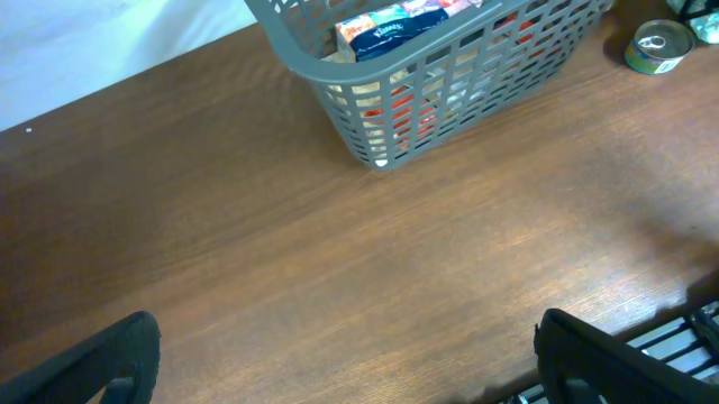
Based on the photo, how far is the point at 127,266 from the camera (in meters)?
0.551

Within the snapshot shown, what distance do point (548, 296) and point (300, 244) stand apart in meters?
0.338

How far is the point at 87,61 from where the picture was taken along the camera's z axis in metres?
0.643

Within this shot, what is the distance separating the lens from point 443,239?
504 millimetres

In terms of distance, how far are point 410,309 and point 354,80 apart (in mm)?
313

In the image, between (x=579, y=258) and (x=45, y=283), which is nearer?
(x=579, y=258)

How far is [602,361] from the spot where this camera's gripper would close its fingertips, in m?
0.054

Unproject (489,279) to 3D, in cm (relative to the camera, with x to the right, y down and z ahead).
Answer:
(16.8, 10.2, 47.7)

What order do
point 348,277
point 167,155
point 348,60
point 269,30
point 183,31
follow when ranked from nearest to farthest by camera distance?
point 269,30
point 348,277
point 348,60
point 167,155
point 183,31

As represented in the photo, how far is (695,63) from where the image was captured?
1.808 feet

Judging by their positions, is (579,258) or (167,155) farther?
(167,155)

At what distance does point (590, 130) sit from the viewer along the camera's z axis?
0.534m

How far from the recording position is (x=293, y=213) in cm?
54.7

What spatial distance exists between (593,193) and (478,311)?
232 millimetres

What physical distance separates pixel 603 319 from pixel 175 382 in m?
0.554

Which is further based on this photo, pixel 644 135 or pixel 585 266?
pixel 644 135

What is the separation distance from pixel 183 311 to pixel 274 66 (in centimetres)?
43.6

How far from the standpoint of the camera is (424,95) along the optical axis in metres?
0.378

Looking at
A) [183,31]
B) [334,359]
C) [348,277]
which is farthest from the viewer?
[183,31]

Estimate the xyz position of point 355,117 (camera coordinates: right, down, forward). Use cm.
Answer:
(-0.5, -8.6, 37.0)

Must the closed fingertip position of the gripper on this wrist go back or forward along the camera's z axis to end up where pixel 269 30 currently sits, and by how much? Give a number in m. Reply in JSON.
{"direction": "forward", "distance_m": 0.207}

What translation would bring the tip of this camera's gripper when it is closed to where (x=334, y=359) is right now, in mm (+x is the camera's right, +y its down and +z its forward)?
(-33, 168, 371)

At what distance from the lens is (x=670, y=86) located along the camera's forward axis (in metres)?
0.542

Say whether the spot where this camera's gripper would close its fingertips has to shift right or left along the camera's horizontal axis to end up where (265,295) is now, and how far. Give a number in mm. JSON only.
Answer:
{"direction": "left", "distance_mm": 131}

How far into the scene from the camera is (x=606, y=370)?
2.75 inches

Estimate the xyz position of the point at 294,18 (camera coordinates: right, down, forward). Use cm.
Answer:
(-9.3, -26.1, 51.4)

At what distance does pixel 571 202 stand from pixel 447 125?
0.663 feet
